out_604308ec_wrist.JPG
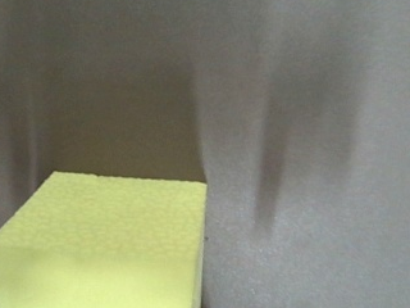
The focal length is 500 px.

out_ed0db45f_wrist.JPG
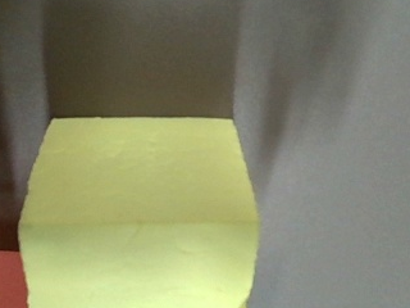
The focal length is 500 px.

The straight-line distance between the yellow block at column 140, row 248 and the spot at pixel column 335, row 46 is 9 centimetres.
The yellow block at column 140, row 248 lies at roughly 12 centimetres from the camera.
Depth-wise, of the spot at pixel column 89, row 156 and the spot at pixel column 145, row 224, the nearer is the spot at pixel column 145, row 224.
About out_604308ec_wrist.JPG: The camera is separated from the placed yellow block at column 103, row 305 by 14 centimetres.
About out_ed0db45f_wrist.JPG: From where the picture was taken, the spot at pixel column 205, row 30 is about 16 centimetres away.
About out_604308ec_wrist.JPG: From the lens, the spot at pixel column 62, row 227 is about 15 centimetres away.
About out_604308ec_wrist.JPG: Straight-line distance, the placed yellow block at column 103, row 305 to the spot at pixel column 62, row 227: 3 centimetres.
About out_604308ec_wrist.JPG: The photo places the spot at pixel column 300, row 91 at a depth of 18 centimetres.
